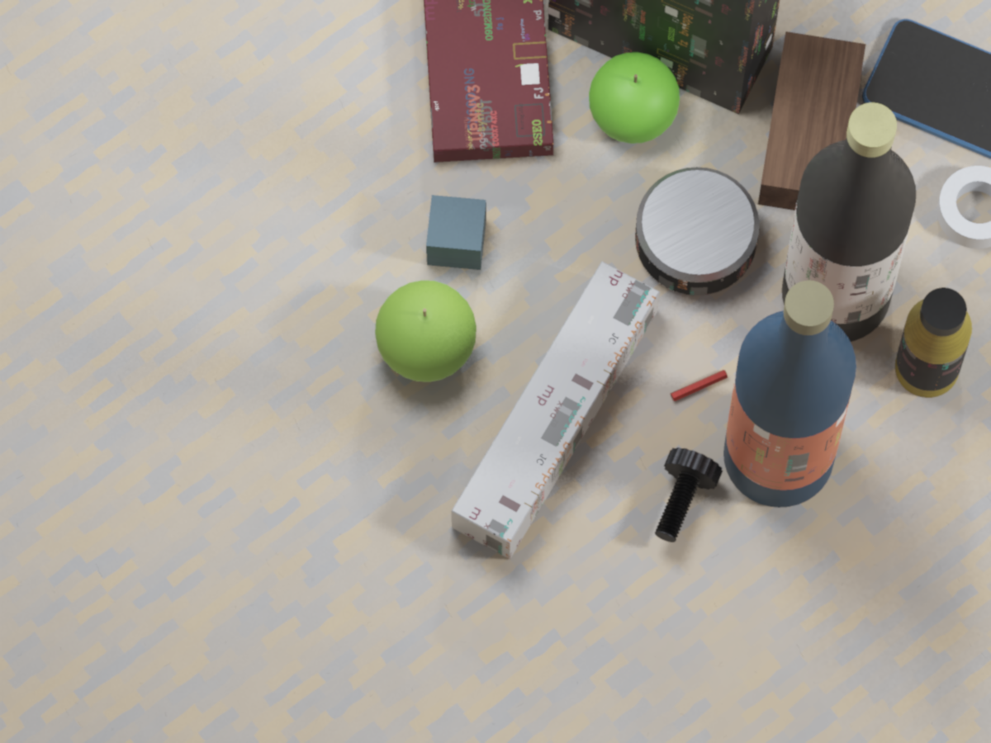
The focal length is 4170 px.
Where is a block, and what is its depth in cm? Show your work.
Location: (456, 232)
Edge pixels: (453, 266), (459, 197)
Size in pixels = √((459 − 453)² + (266 − 197)²) = 69 px
Physical size ≈ 4.9 cm
Depth = focal length × physical size / size in pixels = 4170 × 4.9 / 69 = 296.1 cm
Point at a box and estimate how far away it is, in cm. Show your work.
Location: (555, 410)
Edge pixels: (476, 541), (633, 278)
Size in pixels = √((633 − 476)² + (541 − 278)²) = 306 px
Physical size ≈ 21.1 cm
Depth = focal length × physical size / size in pixels = 4170 × 21.1 / 306 = 287.5 cm
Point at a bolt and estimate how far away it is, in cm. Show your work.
Location: (685, 488)
Edge pixels: (663, 539), (699, 453)
Size in pixels = √((699 − 663)² + (539 − 453)²) = 93 px
Physical size ≈ 6.3 cm
Depth = focal length × physical size / size in pixels = 4170 × 6.3 / 93 = 282.5 cm
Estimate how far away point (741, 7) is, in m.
2.77
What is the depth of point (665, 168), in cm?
292.0
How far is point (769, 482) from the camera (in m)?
2.79
